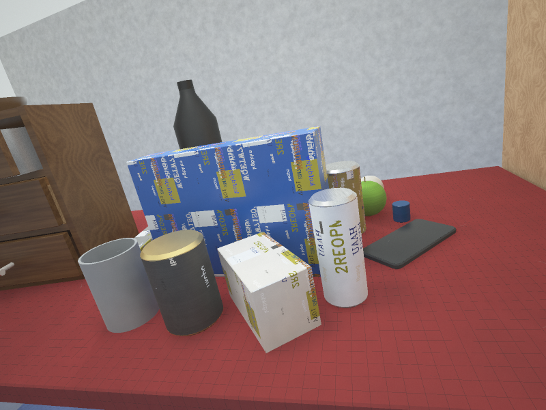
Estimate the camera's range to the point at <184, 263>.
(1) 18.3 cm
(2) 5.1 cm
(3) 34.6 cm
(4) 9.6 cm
3
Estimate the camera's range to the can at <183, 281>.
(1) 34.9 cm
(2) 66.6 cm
1
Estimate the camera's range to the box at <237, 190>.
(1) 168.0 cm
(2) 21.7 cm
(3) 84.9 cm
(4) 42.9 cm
4
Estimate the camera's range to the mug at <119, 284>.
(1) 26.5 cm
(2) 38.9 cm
2
